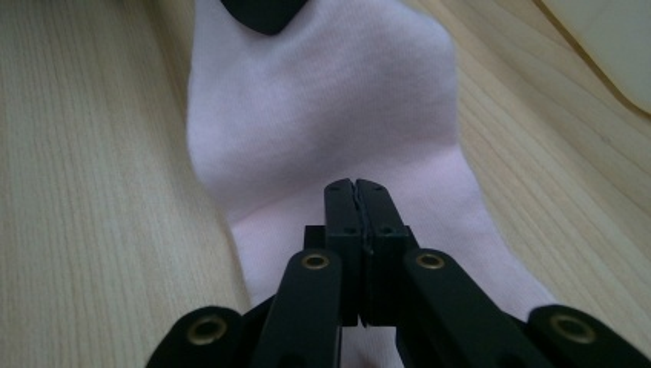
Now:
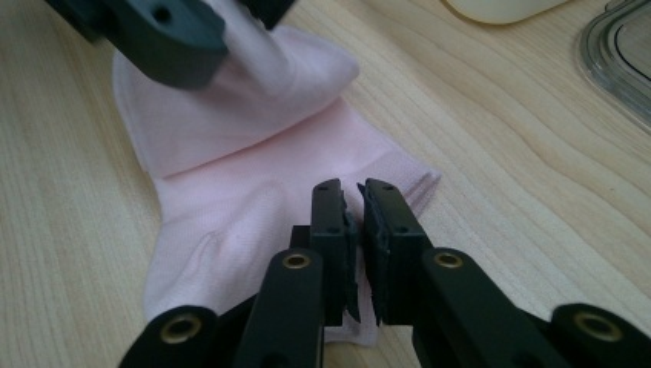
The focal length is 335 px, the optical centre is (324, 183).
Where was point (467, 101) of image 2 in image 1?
[644, 217]
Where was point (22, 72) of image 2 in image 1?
[122, 98]
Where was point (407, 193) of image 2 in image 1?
hidden
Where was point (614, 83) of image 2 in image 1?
out of view
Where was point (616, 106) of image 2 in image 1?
out of view
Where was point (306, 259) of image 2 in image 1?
on the gripper
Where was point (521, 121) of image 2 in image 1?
out of view
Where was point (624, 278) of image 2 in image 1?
out of view
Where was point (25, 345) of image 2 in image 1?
out of view
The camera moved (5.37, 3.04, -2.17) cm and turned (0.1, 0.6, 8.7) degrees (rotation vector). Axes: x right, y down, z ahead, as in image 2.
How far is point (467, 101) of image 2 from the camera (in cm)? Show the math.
Same point in image 1: (644, 217)
Lens distortion: small
With the camera's turn undone = (644, 217) rotated by (-0.1, -0.6, -8.7) degrees = (639, 169)
Shift in x = 639 − 467 = 172 px
Pixels from centre = 639 − 324 = 315 px
Depth = (focal length × move right − pixels from centre × move ahead) ÷ shift = (335 × 5.37 − 315 × (-2.17)) ÷ 172 = (1798.95 − (-683.55)) ÷ 172 = 2482.5 ÷ 172 = 14.4 cm
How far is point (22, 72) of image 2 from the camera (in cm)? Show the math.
Same point in image 1: (122, 98)
Lens distortion: small
With the camera's turn undone = (122, 98) rotated by (-0.1, -0.6, -8.7) degrees = (107, 130)
Shift in x = 107 − 22 = 85 px
Pixels from centre = 107 − 324 = -217 px
Depth = (focal length × move right − pixels from centre × move ahead) ÷ shift = (335 × 5.37 − (-217) × (-2.17)) ÷ 85 = (1798.95 − 470.89) ÷ 85 = 1328.06 ÷ 85 = 15.6 cm
